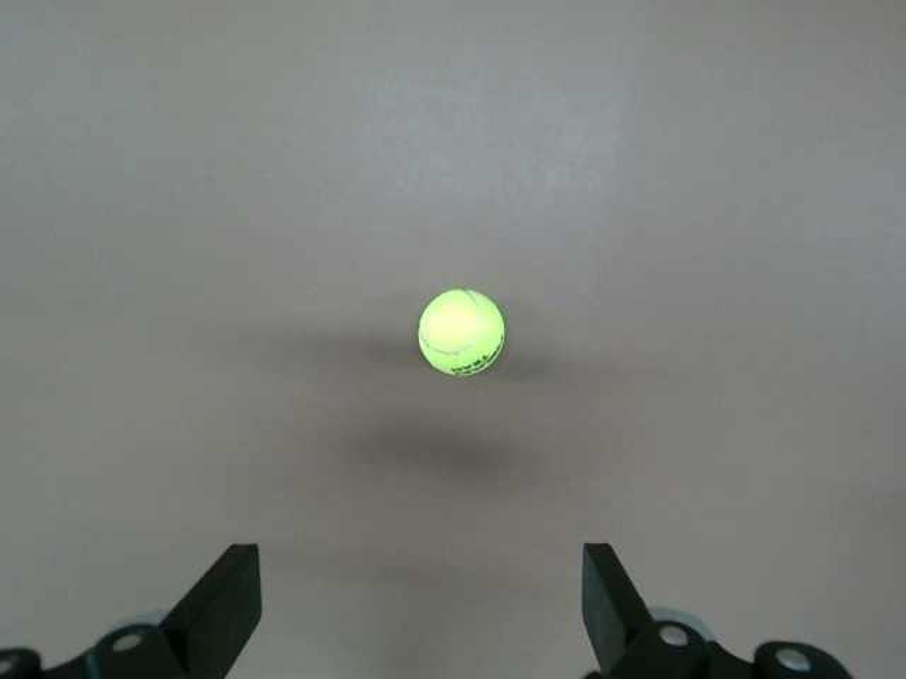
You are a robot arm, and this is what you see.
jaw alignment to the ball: Right by 1.2 centimeters and up by 4.9 centimeters.
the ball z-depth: 40.2 centimeters.
